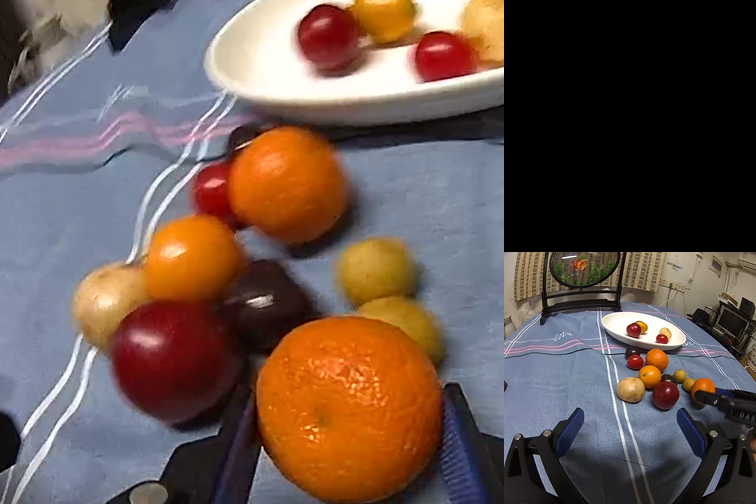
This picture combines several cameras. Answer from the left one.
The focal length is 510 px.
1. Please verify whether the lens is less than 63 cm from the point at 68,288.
yes
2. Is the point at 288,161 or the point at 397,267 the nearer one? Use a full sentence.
Out of the point at 288,161 and the point at 397,267, closest to the camera is the point at 397,267.
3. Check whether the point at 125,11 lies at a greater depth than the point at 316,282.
yes
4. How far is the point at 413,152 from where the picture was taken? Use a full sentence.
The z-distance from the camera to the point at 413,152 is 20.3 cm.
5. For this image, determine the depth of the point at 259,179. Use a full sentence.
Seen from the camera, the point at 259,179 lies at a depth of 18.3 cm.
